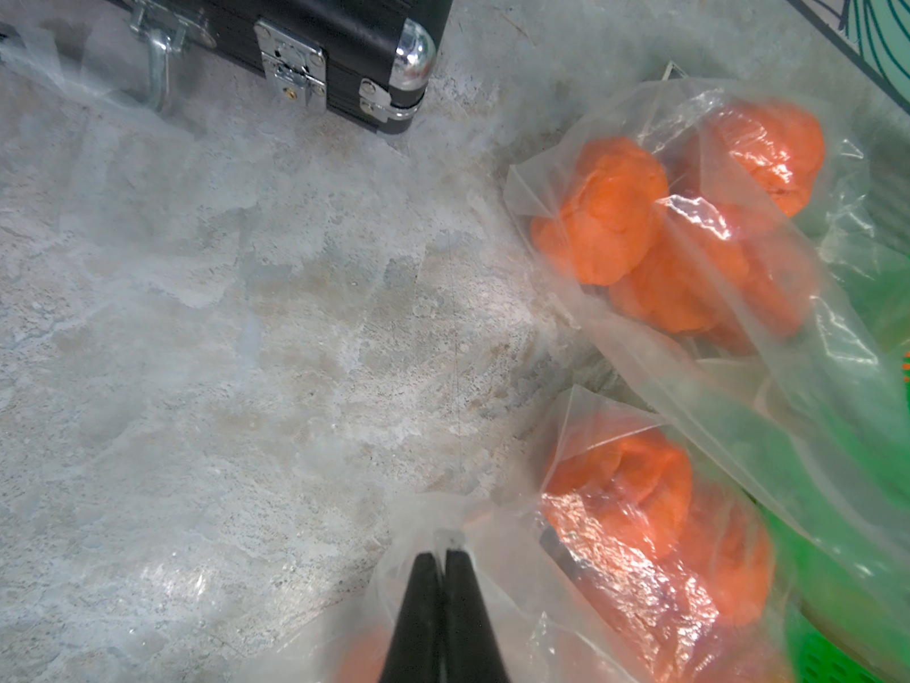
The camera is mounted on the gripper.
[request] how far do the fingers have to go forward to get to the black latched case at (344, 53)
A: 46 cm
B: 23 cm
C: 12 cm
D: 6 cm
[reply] C
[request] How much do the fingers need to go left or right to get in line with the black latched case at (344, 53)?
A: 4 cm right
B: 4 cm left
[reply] B
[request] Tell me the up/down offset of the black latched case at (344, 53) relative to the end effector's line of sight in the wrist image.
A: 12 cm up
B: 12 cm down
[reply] A
